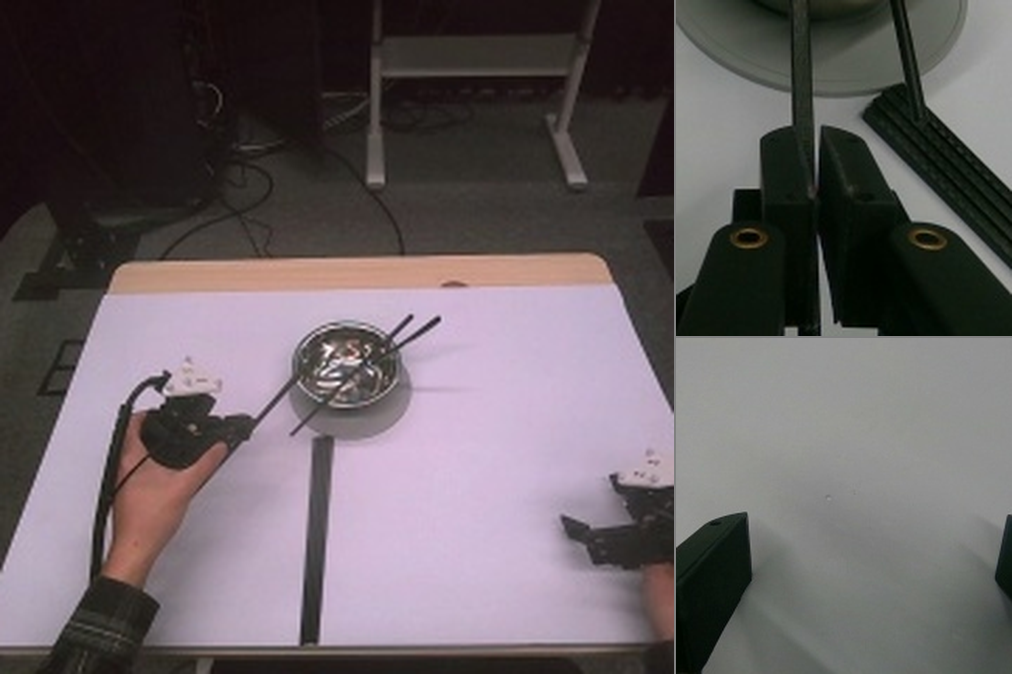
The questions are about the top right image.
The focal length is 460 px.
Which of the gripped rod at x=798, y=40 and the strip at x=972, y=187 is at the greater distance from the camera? the strip
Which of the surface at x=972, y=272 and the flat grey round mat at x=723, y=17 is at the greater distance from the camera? the flat grey round mat at x=723, y=17
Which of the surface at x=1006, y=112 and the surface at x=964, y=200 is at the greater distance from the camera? the surface at x=1006, y=112
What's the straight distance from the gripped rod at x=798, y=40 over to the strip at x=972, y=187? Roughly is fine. about 11 cm
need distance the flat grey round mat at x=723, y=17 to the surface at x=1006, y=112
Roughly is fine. about 14 cm
